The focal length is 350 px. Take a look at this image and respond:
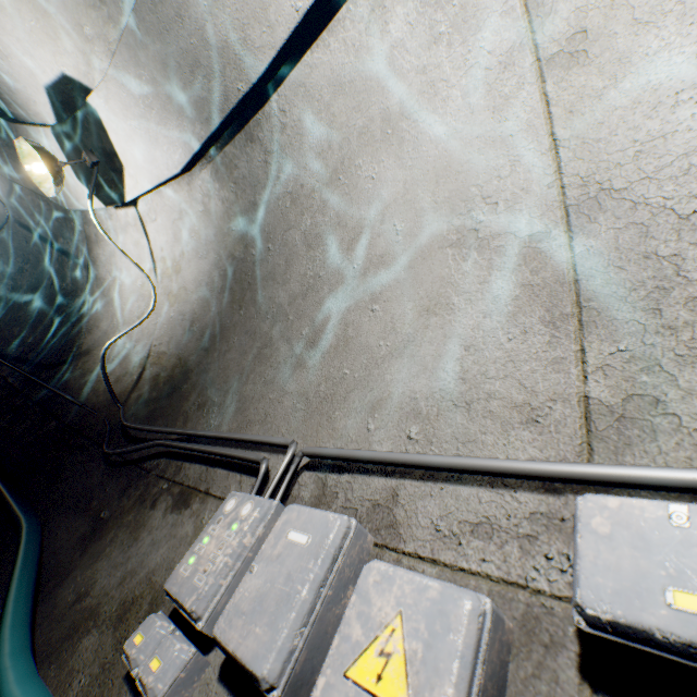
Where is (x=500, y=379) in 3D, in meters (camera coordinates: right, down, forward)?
(0.45, 0.09, 1.03)

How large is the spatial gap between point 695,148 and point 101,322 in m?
5.05

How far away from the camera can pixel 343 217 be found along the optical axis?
1.91 metres

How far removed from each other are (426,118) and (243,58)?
125cm

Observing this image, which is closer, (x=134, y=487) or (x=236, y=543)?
(x=236, y=543)

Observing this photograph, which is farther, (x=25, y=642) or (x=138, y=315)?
(x=138, y=315)

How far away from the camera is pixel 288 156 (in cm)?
220

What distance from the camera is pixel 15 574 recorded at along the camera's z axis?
182cm

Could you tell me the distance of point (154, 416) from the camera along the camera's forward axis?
2.82 metres

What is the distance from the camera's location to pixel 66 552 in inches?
81.7

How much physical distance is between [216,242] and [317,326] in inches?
62.7

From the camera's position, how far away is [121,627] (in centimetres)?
135

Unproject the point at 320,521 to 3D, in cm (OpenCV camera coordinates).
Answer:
(-8, 49, 99)

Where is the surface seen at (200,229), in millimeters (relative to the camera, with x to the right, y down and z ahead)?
(-1292, -1044, 3051)

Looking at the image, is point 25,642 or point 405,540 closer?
point 405,540

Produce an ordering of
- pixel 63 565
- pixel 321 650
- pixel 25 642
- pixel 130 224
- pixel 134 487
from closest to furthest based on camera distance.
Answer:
pixel 321 650, pixel 25 642, pixel 63 565, pixel 134 487, pixel 130 224

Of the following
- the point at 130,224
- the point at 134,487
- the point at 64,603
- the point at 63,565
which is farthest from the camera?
the point at 130,224

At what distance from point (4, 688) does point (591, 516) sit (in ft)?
6.08

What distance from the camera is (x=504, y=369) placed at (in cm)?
104

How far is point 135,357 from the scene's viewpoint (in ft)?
11.7

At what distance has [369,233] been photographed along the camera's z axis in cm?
175

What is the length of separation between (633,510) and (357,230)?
5.21 ft

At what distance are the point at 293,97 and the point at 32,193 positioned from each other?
16.0 feet
